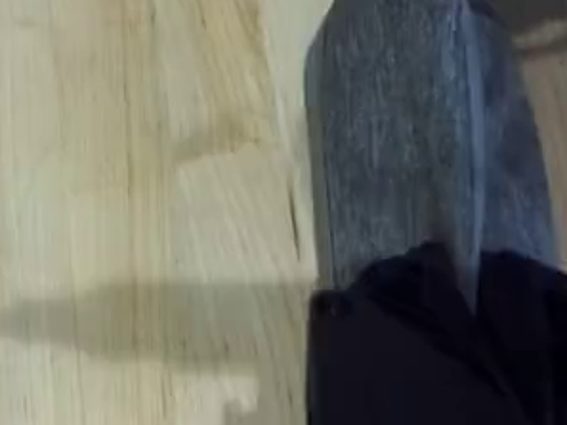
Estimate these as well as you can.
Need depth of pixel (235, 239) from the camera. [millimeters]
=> 287 millimeters
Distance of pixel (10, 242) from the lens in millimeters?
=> 287 millimeters
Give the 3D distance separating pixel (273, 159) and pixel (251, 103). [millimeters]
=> 27 millimeters
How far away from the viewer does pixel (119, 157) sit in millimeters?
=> 294 millimeters
